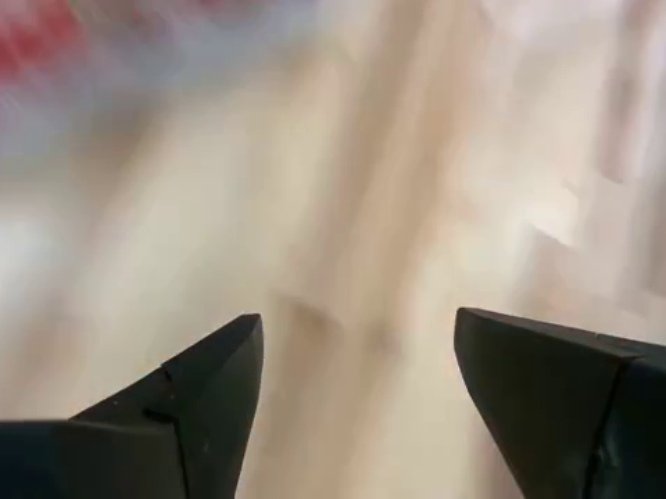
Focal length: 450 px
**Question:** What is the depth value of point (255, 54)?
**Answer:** around 272 millimeters

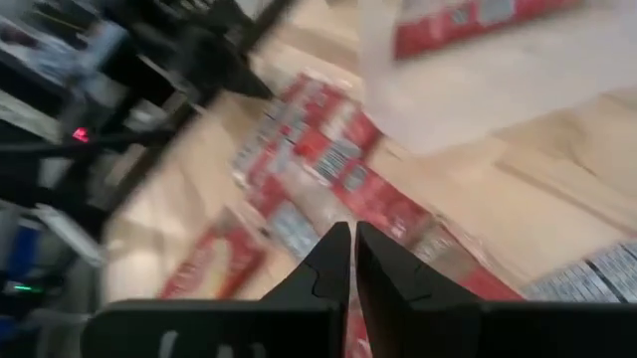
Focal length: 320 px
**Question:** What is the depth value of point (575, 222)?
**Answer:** around 189 millimeters

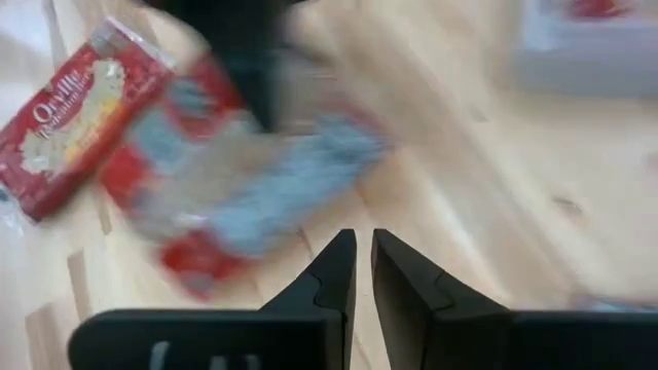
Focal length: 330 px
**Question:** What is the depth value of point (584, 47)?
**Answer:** around 179 millimeters

